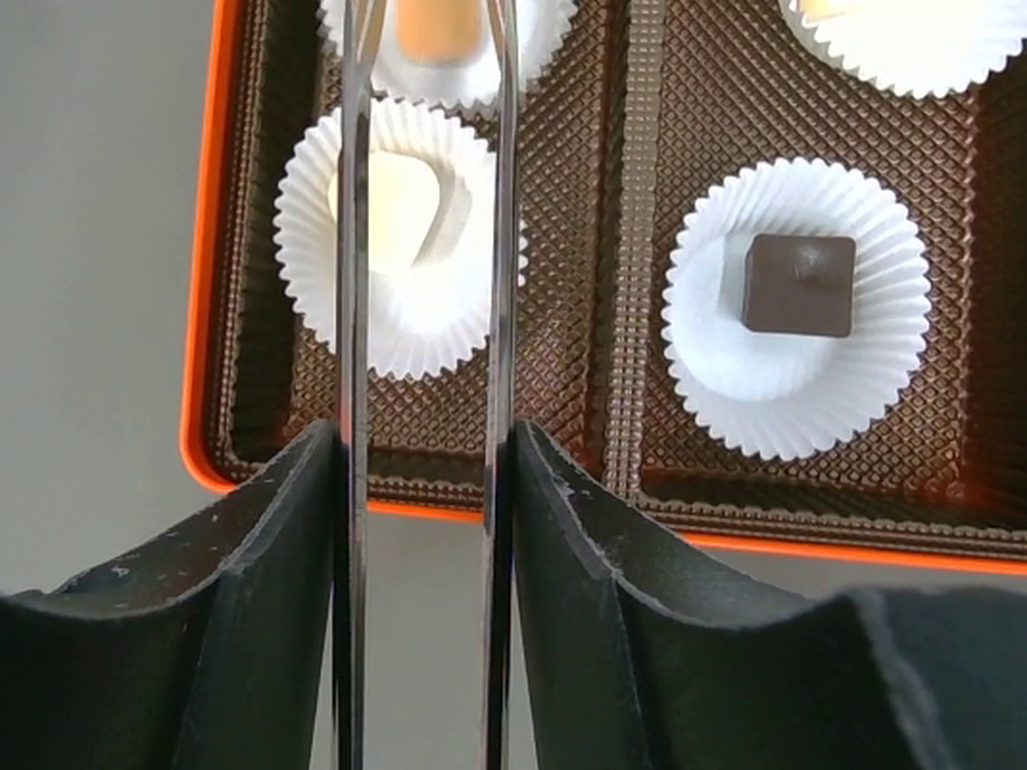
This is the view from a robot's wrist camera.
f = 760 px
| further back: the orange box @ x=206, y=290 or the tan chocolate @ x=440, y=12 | The tan chocolate. |
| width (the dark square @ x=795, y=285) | 2.7cm. |
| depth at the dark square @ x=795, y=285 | 19.8cm. |
